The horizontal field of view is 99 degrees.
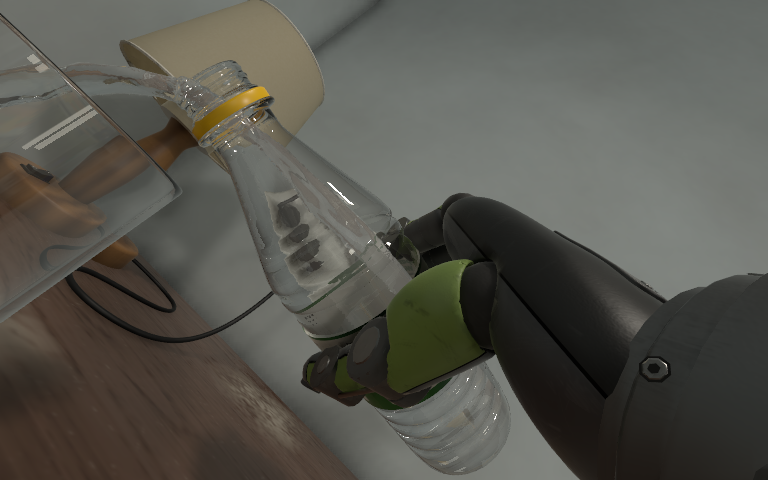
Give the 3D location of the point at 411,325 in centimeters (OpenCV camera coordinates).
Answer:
(0.8, 2.4, 9.3)

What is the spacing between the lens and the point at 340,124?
2.041 ft

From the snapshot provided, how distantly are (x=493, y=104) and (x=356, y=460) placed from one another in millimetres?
619

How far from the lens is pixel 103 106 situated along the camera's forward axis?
1.576ft

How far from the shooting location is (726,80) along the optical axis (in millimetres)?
632

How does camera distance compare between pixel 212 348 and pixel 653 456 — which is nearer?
pixel 653 456

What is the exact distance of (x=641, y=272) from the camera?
0.47 metres

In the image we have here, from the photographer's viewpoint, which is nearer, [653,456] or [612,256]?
[653,456]

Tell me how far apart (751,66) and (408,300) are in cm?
96.8

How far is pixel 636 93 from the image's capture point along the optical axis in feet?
2.06

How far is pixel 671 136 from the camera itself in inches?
22.73

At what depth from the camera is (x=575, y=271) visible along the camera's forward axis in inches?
2.82

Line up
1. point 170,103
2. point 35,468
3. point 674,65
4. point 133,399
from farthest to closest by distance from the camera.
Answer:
1. point 674,65
2. point 170,103
3. point 133,399
4. point 35,468

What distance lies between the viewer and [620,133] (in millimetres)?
585

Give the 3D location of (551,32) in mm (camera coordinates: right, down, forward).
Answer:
(364, -451, 717)

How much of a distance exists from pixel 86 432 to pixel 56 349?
0.06 metres

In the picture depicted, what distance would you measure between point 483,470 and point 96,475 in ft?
1.25

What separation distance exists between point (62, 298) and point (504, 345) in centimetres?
26.8

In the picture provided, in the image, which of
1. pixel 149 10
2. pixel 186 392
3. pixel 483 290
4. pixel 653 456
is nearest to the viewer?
pixel 653 456

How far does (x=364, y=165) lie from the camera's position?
57.6 cm

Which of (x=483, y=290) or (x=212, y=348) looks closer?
(x=483, y=290)

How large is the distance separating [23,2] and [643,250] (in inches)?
33.10

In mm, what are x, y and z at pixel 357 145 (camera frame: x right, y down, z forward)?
(-48, -171, 597)
